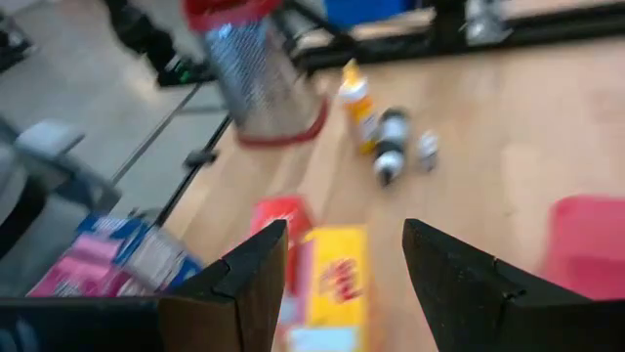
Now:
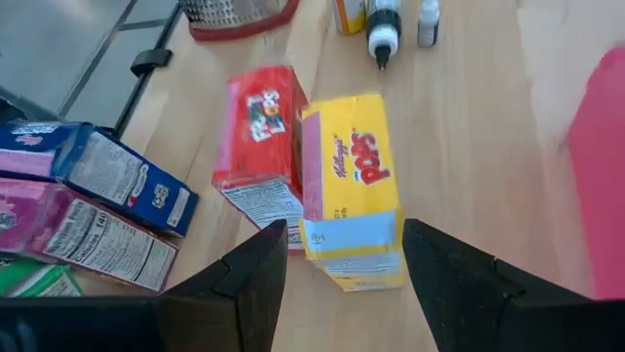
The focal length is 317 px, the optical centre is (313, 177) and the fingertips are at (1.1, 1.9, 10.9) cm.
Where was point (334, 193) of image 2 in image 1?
[317, 305]
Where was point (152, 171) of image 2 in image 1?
[186, 260]
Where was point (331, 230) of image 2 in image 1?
[308, 337]
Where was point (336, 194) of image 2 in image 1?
[318, 306]
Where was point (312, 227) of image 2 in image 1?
[294, 333]
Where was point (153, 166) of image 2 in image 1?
[188, 255]
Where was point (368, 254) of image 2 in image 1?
out of view
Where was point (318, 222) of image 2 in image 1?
[300, 329]
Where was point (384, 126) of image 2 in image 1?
[361, 255]
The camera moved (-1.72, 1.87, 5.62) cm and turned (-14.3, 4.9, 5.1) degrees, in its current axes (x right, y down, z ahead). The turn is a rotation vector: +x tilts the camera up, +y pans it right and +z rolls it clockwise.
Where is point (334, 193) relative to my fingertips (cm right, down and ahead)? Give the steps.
Same point in image 1: (317, 305)
Lens distortion: small
With the camera's turn undone = (317, 305) rotated by (14.3, -4.9, -5.1) degrees = (298, 220)
Shift in x = 298 - 334 = -36 px
Pixels from centre = 298 - 313 = -15 px
Depth = (focal length * move right - pixels from centre * move ahead) / shift = (317 * (-1.72) - (-15) * 5.62) / (-36) = (-545.24 - (-84.3)) / (-36) = -460.94 / (-36) = 12.8 cm
Right of the camera = (x - centre x) * depth / focal length = (334 - 313) * 12.8 / 317 = 0.8 cm
Down from the camera = (y - centre y) * depth / focal length = (193 - 177) * 12.8 / 317 = 0.6 cm
From the fingertips = (right, down, depth) - fingertips = (0.8, 0.6, 12.8) - (1.1, 1.9, 10.9) = (-0.3, -1.3, 1.9) cm
Would closing now pinch that exact spot? no
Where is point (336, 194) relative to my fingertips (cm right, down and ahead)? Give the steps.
Same point in image 1: (318, 306)
Lens distortion: small
With the camera's turn undone = (318, 306) rotated by (14.3, -4.9, -5.1) degrees = (299, 221)
Shift in x = 299 - 336 = -37 px
Pixels from centre = 299 - 313 = -14 px
Depth = (focal length * move right - pixels from centre * move ahead) / shift = (317 * (-1.72) - (-14) * 5.62) / (-37) = (-545.24 - (-78.68)) / (-37) = -466.56 / (-37) = 12.6 cm
Right of the camera = (x - centre x) * depth / focal length = (336 - 313) * 12.6 / 317 = 0.9 cm
Down from the camera = (y - centre y) * depth / focal length = (194 - 177) * 12.6 / 317 = 0.7 cm
From the fingertips = (right, down, depth) - fingertips = (0.9, 0.7, 12.6) - (1.1, 1.9, 10.9) = (-0.2, -1.2, 1.7) cm
Would closing now pinch that exact spot? no
